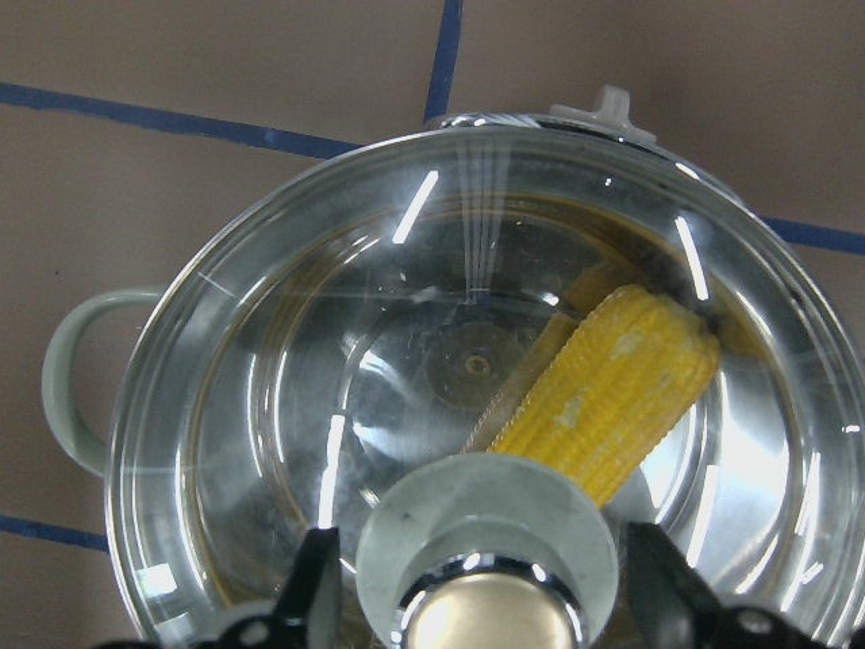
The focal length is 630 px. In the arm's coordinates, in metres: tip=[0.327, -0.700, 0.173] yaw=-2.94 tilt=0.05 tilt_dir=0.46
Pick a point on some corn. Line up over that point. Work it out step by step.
Corn: pixel (641, 358)
Spot straight below the gripper: (481, 550)
Offset right in the image ≈ 0.060 m
Offset up in the image ≈ 0.035 m
Image right, in the arm's axes = (cos(yaw), sin(yaw)) = (cos(-2.94), sin(-2.94)) = (-0.980, -0.200)
Image up, in the arm's axes = (-sin(yaw), cos(yaw)) = (0.200, -0.980)
Move = offset right * image right + offset up * image up = 0.060 * (-0.980, -0.200) + 0.035 * (0.200, -0.980) = (-0.052, -0.046) m
Target = tip + move = (0.327, -0.700) + (-0.052, -0.046) = (0.275, -0.746) m
Distance to move = sqrt((-0.052)^2 + (-0.046)^2) = 0.069 m
Lined up already (within 0.02 m)? 0.069 >= 0.02, so no
